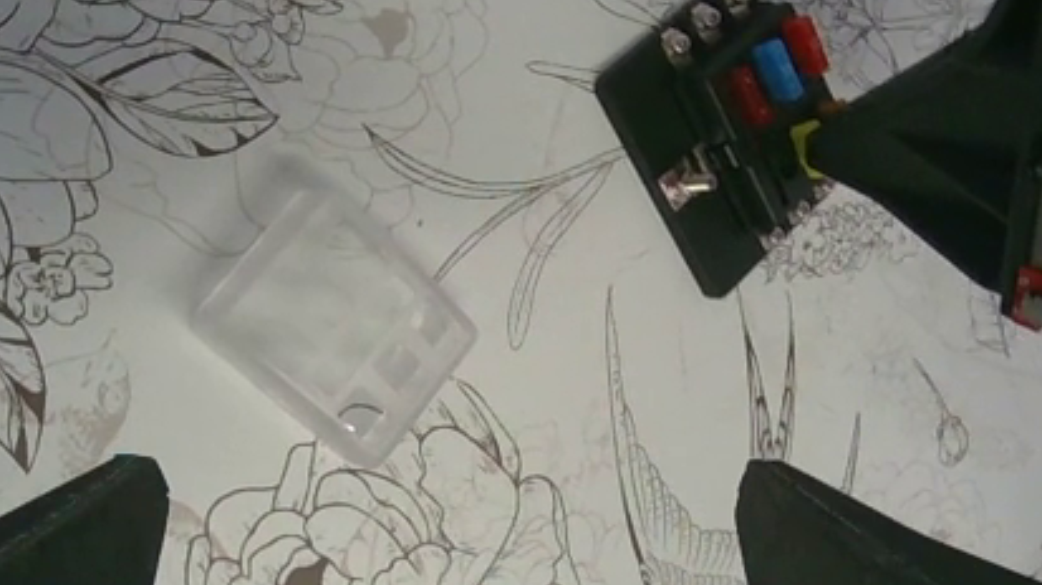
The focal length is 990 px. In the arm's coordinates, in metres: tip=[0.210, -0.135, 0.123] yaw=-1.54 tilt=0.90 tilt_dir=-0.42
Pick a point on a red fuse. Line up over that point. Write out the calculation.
Red fuse: pixel (803, 39)
Spot straight below the gripper: (210, 389)
Gap right in the image ≈ 0.181 m
Gap up in the image ≈ 0.102 m
Image right, in the arm's axes = (cos(yaw), sin(yaw)) = (cos(-1.54), sin(-1.54)) = (0.031, -1.000)
Image up, in the arm's axes = (-sin(yaw), cos(yaw)) = (1.000, 0.031)
Move = gap right * image right + gap up * image up = 0.181 * (0.031, -1.000) + 0.102 * (1.000, 0.031) = (0.108, -0.178) m
Goal = tip + move = (0.210, -0.135) + (0.108, -0.178) = (0.318, -0.313) m
Distance to move = sqrt(0.108^2 + (-0.178)^2) = 0.208 m
Lined up already (within 0.02 m)? 0.208 >= 0.02, so no
